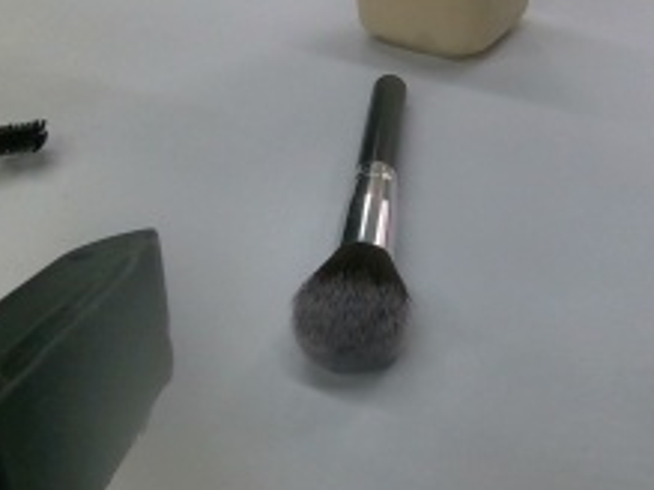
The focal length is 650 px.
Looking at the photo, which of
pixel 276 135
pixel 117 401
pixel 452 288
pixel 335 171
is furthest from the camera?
pixel 276 135

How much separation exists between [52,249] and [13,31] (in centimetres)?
22.7

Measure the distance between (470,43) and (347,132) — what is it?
0.090 meters

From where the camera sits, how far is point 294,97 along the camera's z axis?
1.061 ft

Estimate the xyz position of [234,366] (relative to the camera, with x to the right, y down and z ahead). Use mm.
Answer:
(-27, 36, 203)

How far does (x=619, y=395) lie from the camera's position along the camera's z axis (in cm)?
17.6

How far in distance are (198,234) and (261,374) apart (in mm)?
73

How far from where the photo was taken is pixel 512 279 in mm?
215

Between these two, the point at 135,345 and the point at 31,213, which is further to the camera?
the point at 31,213

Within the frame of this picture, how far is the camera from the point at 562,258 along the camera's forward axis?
220 mm

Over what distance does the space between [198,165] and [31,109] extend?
10.8cm

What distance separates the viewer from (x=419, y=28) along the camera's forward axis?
33.4cm

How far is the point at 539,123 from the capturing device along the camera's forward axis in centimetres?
28.4

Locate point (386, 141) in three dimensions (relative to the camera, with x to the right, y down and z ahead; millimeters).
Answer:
(25, -42, 259)

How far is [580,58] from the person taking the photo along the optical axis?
328 millimetres

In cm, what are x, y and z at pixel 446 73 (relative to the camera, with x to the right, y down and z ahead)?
(6.2, -8.9, 32.8)

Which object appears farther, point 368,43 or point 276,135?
point 368,43

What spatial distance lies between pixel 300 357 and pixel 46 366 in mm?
138

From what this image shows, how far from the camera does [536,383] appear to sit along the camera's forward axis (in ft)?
0.603

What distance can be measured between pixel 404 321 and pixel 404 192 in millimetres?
82

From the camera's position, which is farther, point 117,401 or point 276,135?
point 276,135

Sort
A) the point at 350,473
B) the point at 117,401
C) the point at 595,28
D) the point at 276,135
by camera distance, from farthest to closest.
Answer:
1. the point at 595,28
2. the point at 276,135
3. the point at 350,473
4. the point at 117,401

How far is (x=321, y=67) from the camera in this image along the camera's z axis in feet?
1.132
